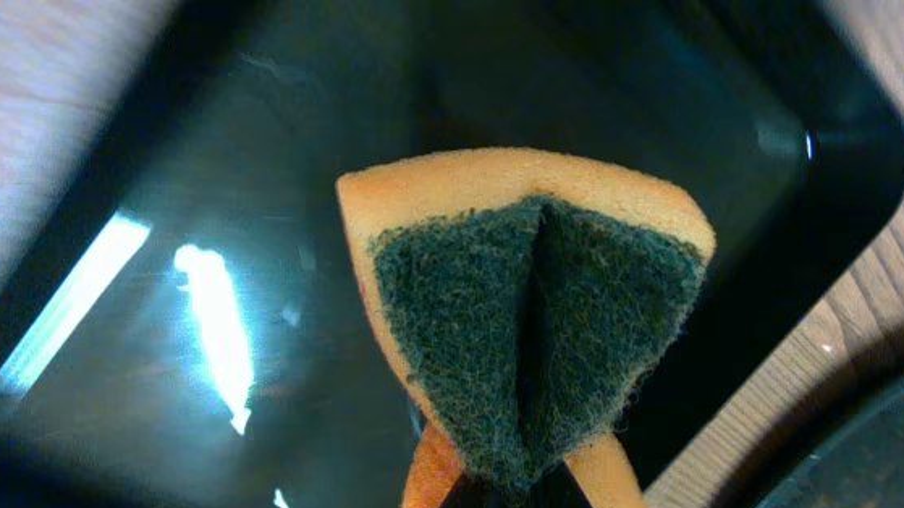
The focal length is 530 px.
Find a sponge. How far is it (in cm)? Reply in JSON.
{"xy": [532, 251], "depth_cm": 7.4}
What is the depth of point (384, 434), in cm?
19.6
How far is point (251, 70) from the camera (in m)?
0.145
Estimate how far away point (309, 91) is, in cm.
15.0
